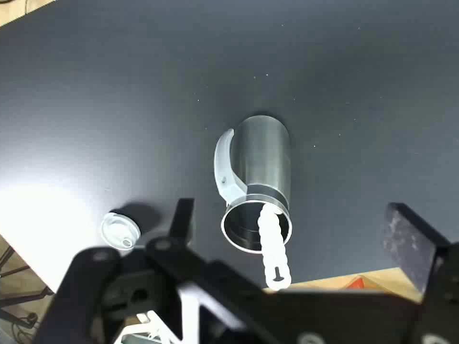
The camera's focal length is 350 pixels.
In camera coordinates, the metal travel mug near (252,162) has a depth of 46.8 cm.
